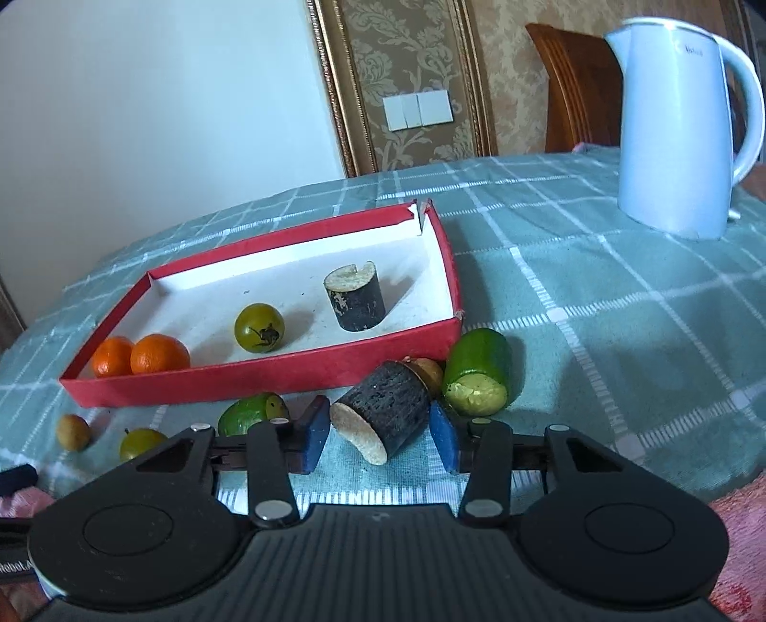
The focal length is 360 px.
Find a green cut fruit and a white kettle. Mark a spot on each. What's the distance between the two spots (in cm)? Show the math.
Green cut fruit: pixel (477, 374), depth ≈ 15.2 cm
White kettle: pixel (655, 143), depth ≈ 24.3 cm
Difference in the image plane ≈ 30.4 cm
Depth difference = 24.3 - 15.2 = 9.1 cm
Total distance = √(difference in the image plane² + depth difference²) = √(30.4² + 9.1²) = 31.7 cm
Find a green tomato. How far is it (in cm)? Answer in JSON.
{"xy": [259, 327], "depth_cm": 22.0}
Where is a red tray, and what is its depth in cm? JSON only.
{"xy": [192, 299], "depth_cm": 33.1}
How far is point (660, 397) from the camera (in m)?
0.141
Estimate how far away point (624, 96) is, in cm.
26.4
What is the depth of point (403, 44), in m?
0.678
